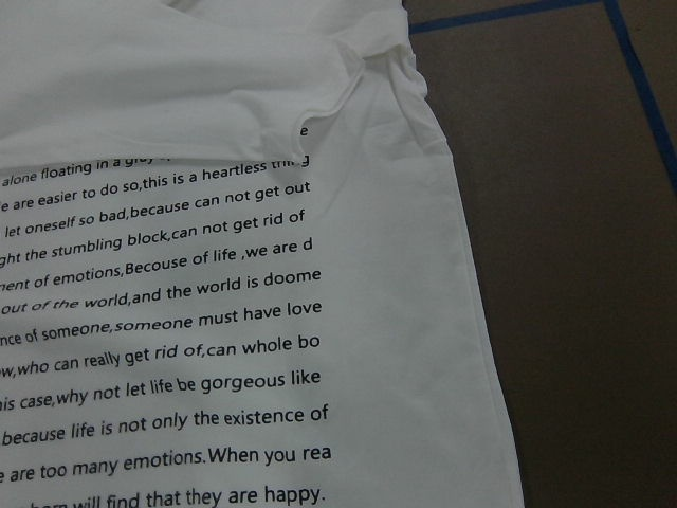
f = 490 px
<question>What's the distance to the surface at (x=139, y=235) from the camera position? (in cm)</question>
<answer>36.1 cm</answer>
<question>Which one is less deep in the scene, the surface at (x=271, y=482) or the surface at (x=373, y=88)?</question>
<answer>the surface at (x=271, y=482)</answer>
<question>Distance of the surface at (x=436, y=389) from the lens? (in cm)</question>
<answer>29.6 cm</answer>
